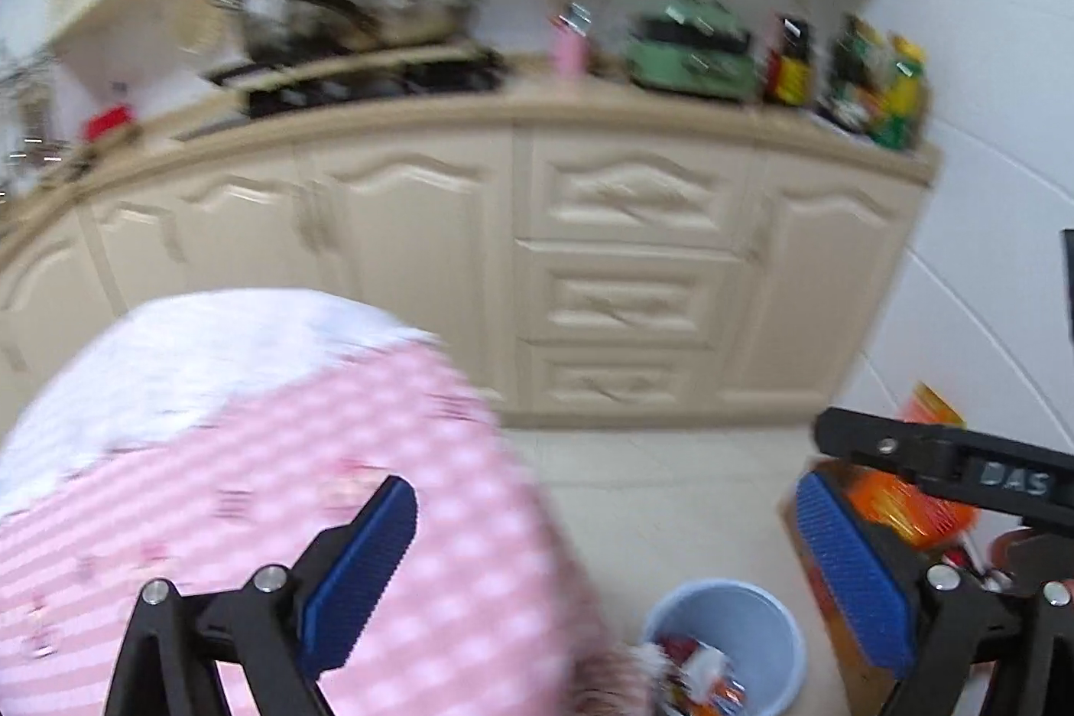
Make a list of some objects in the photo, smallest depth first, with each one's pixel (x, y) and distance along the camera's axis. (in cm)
- yellow bottle: [903, 99], 69.4 cm
- orange plastic bag: [925, 522], 69.4 cm
- black gas stove: [271, 89], 71.2 cm
- dark glass bottle: [789, 69], 86.1 cm
- pink cup: [570, 48], 93.5 cm

